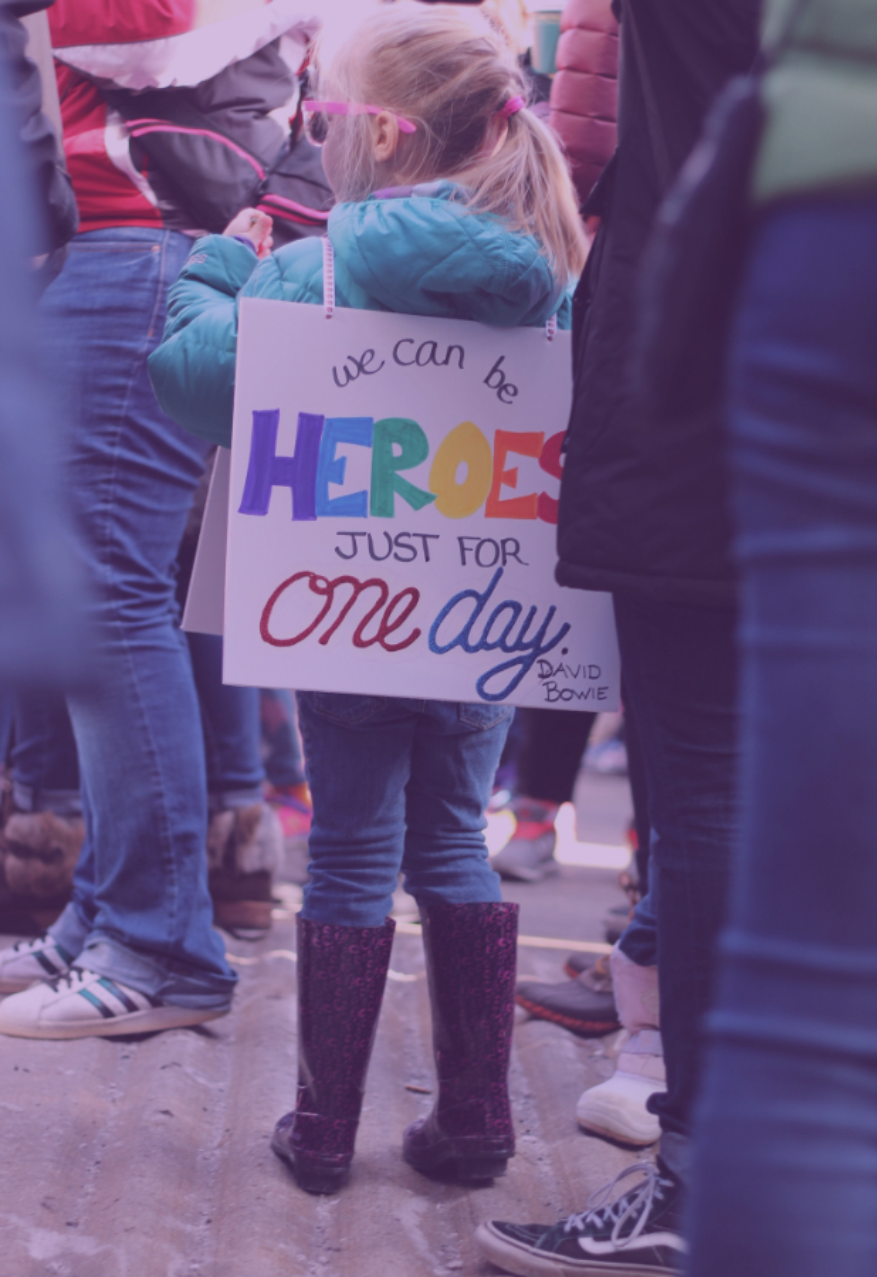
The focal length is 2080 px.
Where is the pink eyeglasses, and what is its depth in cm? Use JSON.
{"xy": [342, 108], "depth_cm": 187.8}
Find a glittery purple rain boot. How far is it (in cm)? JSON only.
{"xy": [334, 1047], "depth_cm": 182.8}
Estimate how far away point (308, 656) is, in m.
1.818
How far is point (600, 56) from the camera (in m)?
2.204
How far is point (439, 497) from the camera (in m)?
1.834
